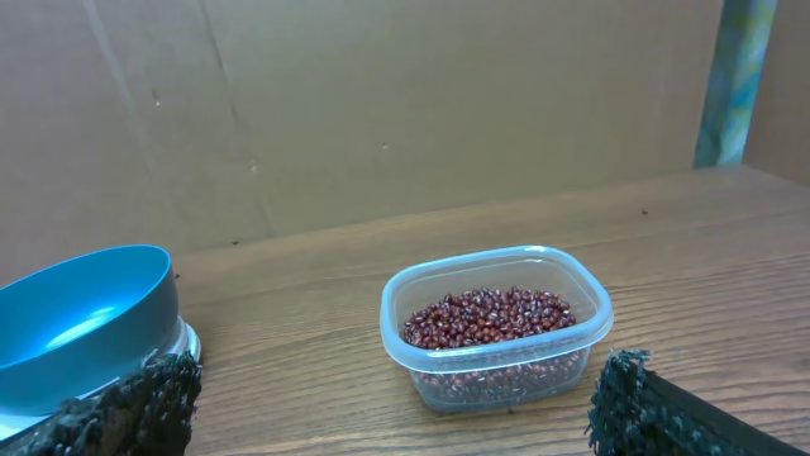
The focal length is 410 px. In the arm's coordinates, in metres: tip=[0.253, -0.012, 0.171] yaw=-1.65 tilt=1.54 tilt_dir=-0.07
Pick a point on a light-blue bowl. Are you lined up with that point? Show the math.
Light-blue bowl: pixel (89, 312)
Going straight down, the gripper lands: below the image
Error right in the image: about -0.332 m
Error up in the image: about 0.247 m
Image right, in the arm's axes = (cos(yaw), sin(yaw)) = (cos(-1.65), sin(-1.65)) = (-0.079, -0.997)
Image up, in the arm's axes = (-sin(yaw), cos(yaw)) = (0.997, -0.079)
Move = error right * image right + error up * image up = -0.332 * (-0.079, -0.997) + 0.247 * (0.997, -0.079) = (0.272, 0.311) m
Target = tip + move = (0.253, -0.012) + (0.272, 0.311) = (0.525, 0.299) m
Distance to move = sqrt(0.272^2 + 0.311^2) = 0.413 m
Lined up (within 0.02 m)? 0.413 >= 0.02, so no
